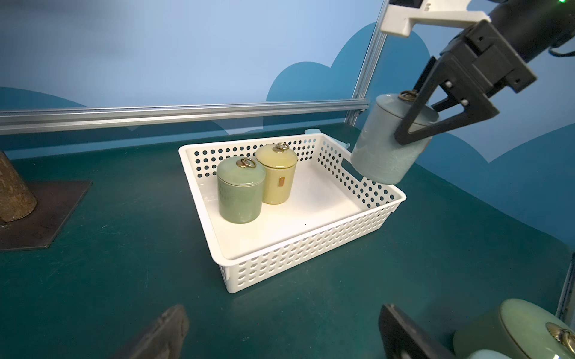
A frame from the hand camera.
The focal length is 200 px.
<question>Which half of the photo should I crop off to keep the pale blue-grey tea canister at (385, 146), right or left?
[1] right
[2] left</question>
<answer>[2]</answer>
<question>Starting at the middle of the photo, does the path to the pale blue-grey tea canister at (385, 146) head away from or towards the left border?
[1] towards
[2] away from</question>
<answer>[2]</answer>
